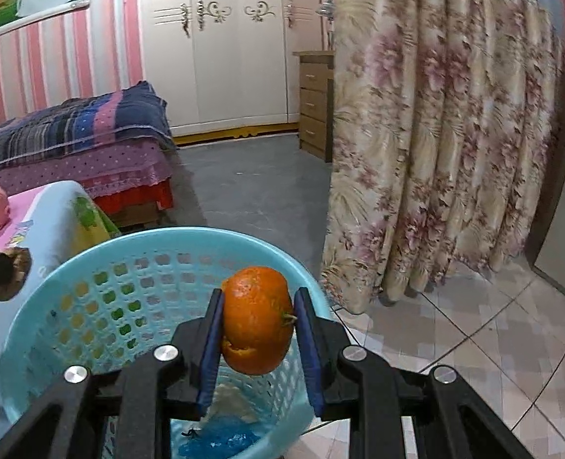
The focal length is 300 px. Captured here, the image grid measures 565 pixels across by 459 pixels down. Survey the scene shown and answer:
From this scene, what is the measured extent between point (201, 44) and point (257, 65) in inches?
20.25

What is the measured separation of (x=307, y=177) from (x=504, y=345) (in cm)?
136.1

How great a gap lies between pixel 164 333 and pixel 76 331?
11.1cm

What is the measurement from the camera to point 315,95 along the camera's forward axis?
1.882 metres

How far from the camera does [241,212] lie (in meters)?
1.405

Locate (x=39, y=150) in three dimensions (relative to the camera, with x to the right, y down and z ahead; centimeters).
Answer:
(-91.2, -29.2, 84.9)

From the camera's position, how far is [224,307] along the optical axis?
0.352 ft

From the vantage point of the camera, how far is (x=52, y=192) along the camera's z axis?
16.04 inches

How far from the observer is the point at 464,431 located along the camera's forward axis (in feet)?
0.158

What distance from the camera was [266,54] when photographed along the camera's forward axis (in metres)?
2.299

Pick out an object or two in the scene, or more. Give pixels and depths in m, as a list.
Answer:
- white wardrobe [233, 26]: 2.080 m
- bed [50, 150]: 0.866 m
- floral curtain [430, 130]: 0.573 m

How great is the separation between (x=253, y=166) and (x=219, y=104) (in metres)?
0.855

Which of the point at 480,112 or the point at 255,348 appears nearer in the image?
the point at 255,348

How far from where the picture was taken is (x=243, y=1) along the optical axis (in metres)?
1.996

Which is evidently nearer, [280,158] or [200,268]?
[200,268]

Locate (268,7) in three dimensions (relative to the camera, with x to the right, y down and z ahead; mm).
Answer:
(-83, -1894, 2096)

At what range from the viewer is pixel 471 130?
604 mm

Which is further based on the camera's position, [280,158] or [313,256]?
[280,158]
